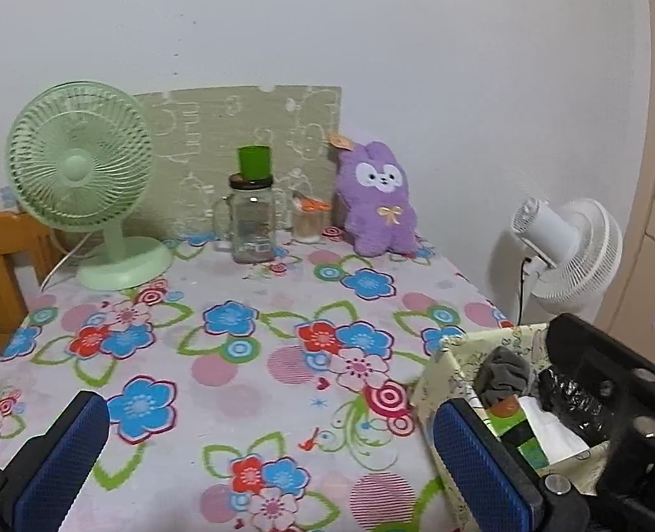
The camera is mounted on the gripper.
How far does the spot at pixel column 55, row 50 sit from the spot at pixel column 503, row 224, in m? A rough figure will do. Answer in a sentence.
Measured in 3D, the distance from the spot at pixel column 503, row 224 to the spot at pixel column 55, row 50 is 1.06 metres.

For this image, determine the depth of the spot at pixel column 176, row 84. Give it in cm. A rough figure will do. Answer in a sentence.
The distance between the lens and the spot at pixel column 176, row 84 is 60 centimetres.

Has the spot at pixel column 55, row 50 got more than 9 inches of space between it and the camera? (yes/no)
yes

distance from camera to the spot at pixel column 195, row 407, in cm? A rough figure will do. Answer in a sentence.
The camera is separated from the spot at pixel column 195, row 407 by 36 centimetres.

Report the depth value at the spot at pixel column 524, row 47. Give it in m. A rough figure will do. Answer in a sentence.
The spot at pixel column 524, row 47 lies at roughly 0.73 metres from the camera.

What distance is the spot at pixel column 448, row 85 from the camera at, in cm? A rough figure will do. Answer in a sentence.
The spot at pixel column 448, row 85 lies at roughly 74 centimetres from the camera.

